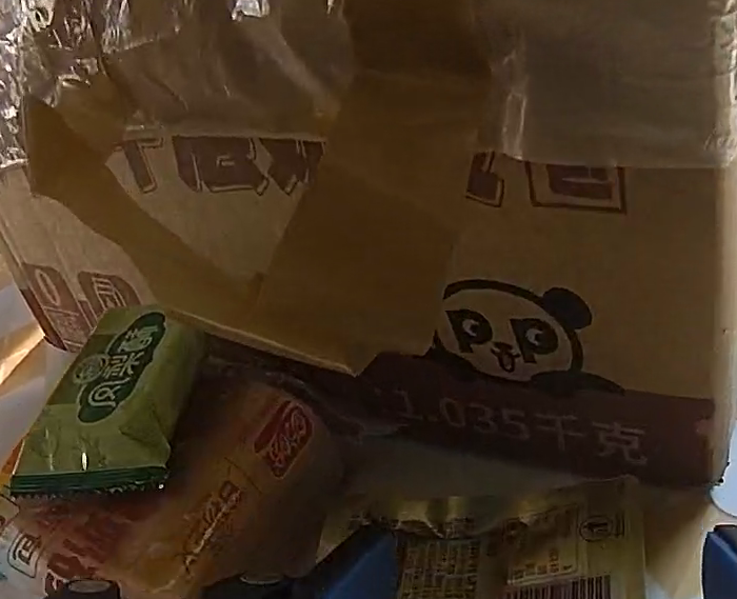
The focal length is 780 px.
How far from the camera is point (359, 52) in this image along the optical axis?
15.4 centimetres

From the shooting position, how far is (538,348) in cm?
18.3

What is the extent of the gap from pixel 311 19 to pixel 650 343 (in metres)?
0.101

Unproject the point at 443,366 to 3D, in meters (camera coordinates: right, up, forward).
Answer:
(0.020, -0.017, 0.204)

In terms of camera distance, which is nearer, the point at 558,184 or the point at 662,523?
the point at 558,184

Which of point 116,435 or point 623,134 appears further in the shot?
point 116,435

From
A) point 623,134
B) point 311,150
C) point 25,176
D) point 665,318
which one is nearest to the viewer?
point 623,134

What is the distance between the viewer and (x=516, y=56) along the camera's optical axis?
138 millimetres

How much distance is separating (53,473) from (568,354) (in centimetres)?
13.7

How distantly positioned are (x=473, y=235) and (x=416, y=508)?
80mm

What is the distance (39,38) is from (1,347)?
21.1 centimetres

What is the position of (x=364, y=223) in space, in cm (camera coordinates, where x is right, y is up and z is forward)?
(-0.1, 1.3, 13.6)

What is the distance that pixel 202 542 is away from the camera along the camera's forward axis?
7.04 inches

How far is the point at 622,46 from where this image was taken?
0.417 ft

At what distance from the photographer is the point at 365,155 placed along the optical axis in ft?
0.467

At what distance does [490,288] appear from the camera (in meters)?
0.179

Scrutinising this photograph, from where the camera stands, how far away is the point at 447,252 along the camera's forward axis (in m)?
0.135

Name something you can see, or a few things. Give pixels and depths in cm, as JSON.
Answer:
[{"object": "cardboard box", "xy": [552, 284], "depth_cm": 16.9}, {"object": "yellow packet", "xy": [540, 590], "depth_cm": 17.4}]
